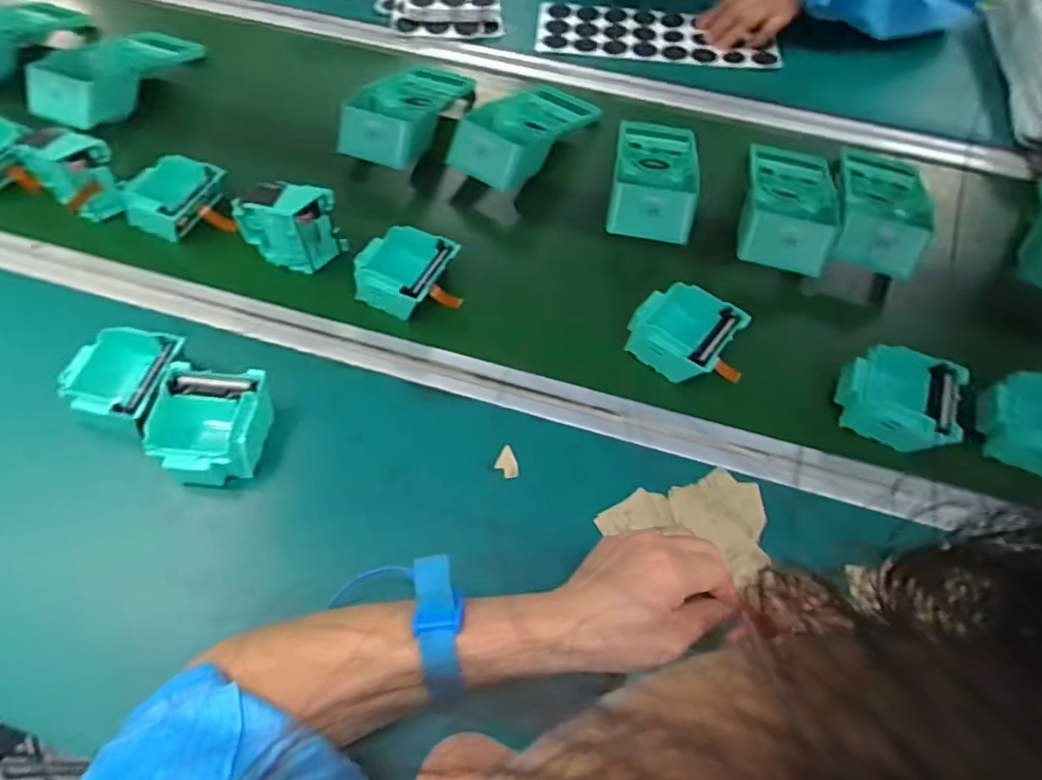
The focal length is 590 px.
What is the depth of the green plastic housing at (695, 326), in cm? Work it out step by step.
Opposite edges: (636, 308), (719, 363)
True span ≈ 8.5 cm
Apparent span = sqrt((719 - 636)^2 + (363 - 308)^2) = 100 px
Distance = focal length * true span / apparent span = 590 * 8.5 / 100 = 50.1 cm
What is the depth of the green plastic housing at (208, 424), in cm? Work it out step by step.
Opposite edges: (143, 423), (273, 422)
True span ≈ 9.8 cm
Apparent span = sqrt((273 - 143)^2 + (423 - 422)^2) = 130 px
Distance = focal length * true span / apparent span = 590 * 9.8 / 130 = 44.5 cm
